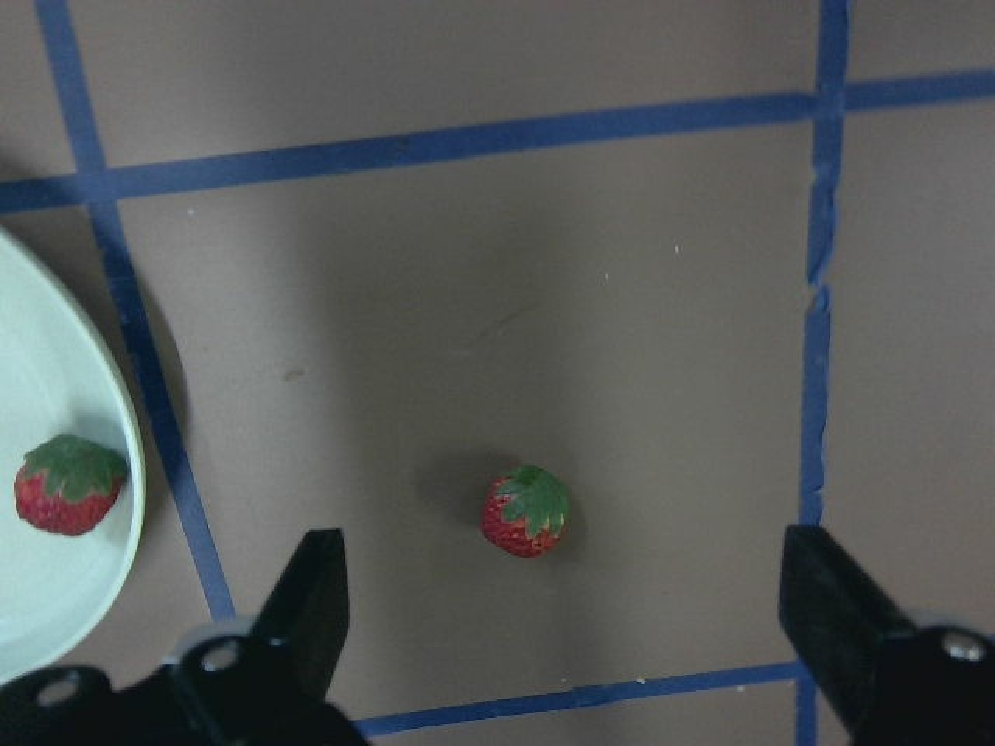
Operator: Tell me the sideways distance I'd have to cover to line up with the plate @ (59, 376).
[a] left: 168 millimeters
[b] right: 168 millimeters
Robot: [a]
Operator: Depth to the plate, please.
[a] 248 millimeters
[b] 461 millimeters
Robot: [a]
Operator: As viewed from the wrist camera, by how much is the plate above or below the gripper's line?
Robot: up: 18 millimeters
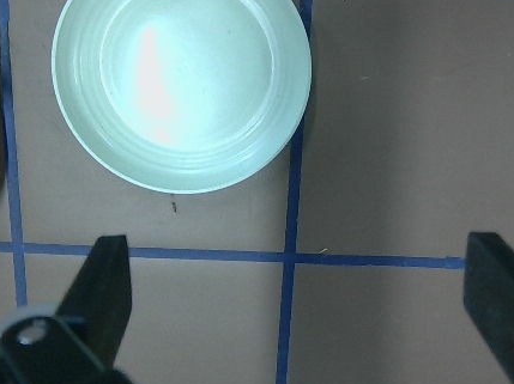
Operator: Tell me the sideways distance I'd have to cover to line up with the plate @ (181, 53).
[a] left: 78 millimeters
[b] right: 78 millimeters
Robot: [a]
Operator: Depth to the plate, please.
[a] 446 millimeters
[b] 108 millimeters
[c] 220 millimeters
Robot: [a]
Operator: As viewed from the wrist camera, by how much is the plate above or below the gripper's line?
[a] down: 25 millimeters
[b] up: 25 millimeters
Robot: [b]
